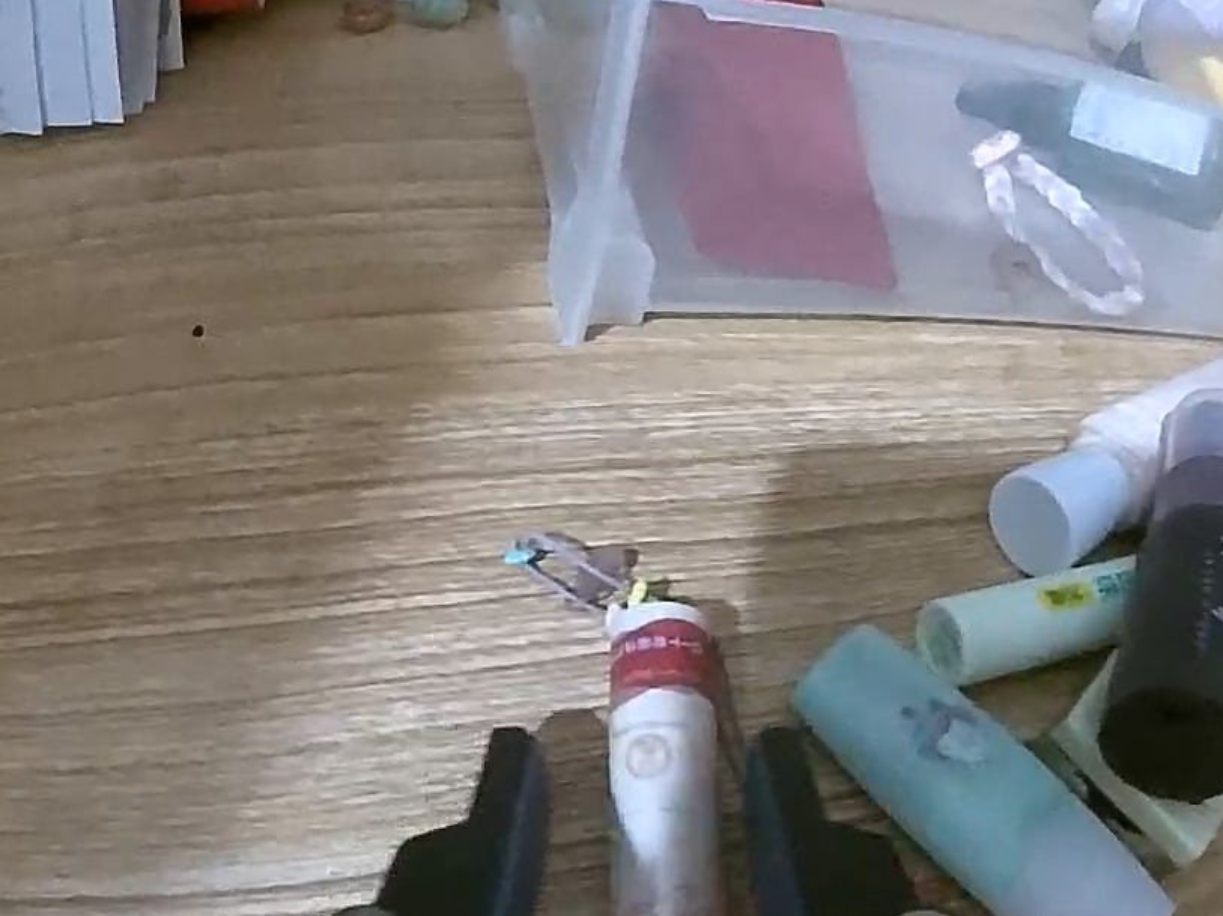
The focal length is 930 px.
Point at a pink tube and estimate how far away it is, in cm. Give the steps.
Location: (670, 907)
Opposite edges: (612, 891), (724, 889)
Apparent span = sqrt((724 - 612)**2 + (891 - 889)**2) = 112 px
Actual span ~ 1.4 cm
Distance from the camera = focal length * actual span / apparent span = 930 * 1.4 / 112 = 11.6 cm
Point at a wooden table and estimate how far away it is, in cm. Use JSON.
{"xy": [50, 606], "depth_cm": 13.2}
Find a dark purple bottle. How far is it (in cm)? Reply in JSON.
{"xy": [1201, 606], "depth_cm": 12.1}
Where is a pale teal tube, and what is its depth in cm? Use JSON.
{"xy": [968, 817], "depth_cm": 12.5}
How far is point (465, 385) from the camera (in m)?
0.176
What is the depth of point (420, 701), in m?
0.136
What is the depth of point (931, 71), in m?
0.149
